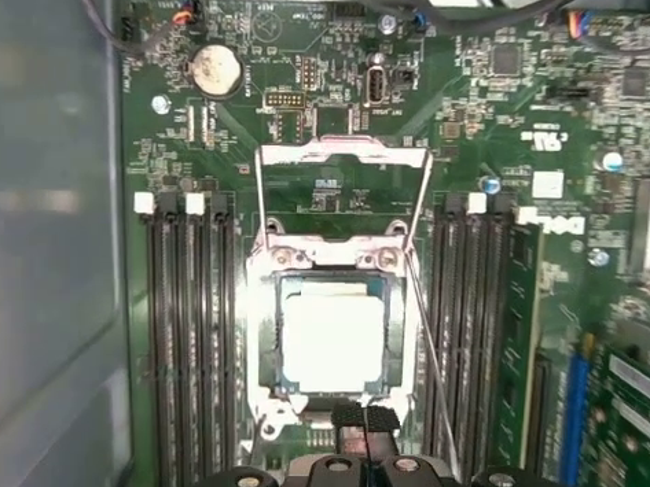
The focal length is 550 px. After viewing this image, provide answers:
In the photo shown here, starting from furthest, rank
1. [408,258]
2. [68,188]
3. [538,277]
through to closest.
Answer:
[408,258] > [538,277] > [68,188]

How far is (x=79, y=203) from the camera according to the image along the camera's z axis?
194 millimetres

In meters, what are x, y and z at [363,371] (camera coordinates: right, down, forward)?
(0.017, 0.057, 0.245)

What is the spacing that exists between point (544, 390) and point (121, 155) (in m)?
0.218

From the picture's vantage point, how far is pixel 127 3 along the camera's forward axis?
220mm

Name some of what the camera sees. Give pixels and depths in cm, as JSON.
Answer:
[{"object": "socket", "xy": [263, 351], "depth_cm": 24.8}, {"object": "round coin battery", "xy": [213, 69], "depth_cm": 22.0}, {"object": "motherboard", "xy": [513, 104], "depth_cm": 23.3}, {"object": "cpu", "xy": [331, 343], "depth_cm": 24.2}]

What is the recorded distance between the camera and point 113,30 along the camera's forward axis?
8.46 inches

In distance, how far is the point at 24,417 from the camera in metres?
0.161

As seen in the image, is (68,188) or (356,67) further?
(356,67)

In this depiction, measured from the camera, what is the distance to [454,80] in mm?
230

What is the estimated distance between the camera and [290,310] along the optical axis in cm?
23.8

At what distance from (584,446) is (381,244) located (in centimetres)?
13.2

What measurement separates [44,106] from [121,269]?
3.56 inches

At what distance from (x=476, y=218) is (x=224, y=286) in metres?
0.113

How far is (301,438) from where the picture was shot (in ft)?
0.847

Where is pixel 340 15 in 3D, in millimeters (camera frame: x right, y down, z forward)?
(6, -95, 223)

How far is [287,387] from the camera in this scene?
0.248 meters

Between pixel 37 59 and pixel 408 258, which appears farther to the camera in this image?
pixel 408 258
